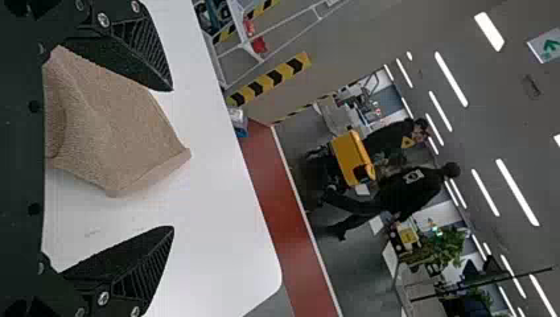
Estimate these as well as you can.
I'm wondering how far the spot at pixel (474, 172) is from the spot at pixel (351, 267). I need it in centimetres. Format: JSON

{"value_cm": 545.1}

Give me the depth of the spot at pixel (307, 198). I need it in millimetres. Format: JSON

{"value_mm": 3395}

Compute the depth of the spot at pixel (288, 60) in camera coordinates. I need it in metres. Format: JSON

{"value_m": 2.258}

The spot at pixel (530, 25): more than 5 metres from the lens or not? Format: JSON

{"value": false}

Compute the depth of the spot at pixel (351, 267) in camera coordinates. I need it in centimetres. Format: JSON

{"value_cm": 376.4}

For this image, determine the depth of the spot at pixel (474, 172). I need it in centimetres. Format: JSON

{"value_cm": 730.9}

